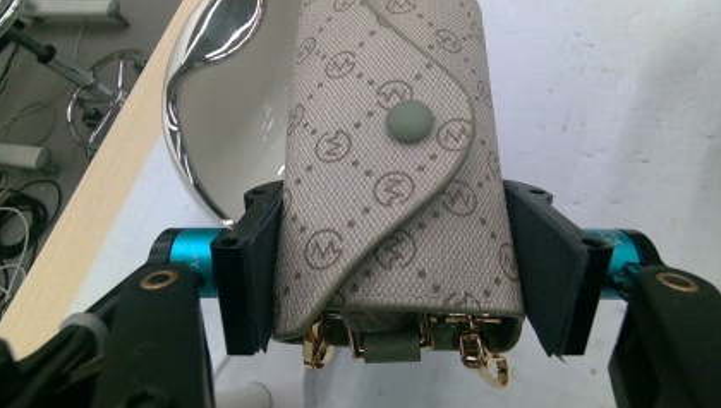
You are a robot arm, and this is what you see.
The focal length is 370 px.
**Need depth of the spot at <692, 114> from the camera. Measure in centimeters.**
~19.4 centimeters

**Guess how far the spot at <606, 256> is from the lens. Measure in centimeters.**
~6.9 centimeters

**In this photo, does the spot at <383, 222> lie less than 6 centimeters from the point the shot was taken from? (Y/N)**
N

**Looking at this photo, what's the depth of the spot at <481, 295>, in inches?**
~3.1 inches

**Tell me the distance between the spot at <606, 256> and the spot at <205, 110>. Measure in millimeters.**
~139 millimeters

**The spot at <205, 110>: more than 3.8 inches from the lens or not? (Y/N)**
Y

